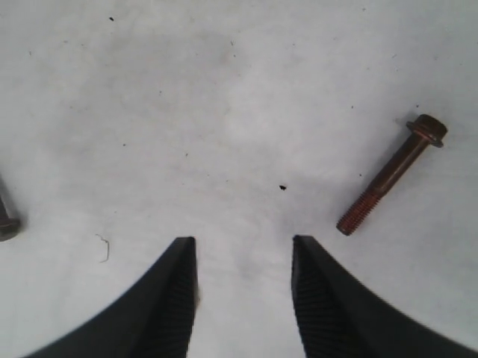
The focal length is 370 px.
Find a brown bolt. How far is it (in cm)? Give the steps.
Pixel: (393, 173)
Edges: (346, 210), (438, 120)
Span in pixels = sqrt((438 - 346)^2 + (210 - 120)^2) = 129 px
True span: about 6.5 cm
Distance from the camera = focal length * true span / span in pixels = 370 * 6.5 / 129 = 18.6 cm
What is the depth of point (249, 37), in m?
0.222
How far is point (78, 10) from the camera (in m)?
0.247
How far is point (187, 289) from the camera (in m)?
0.102
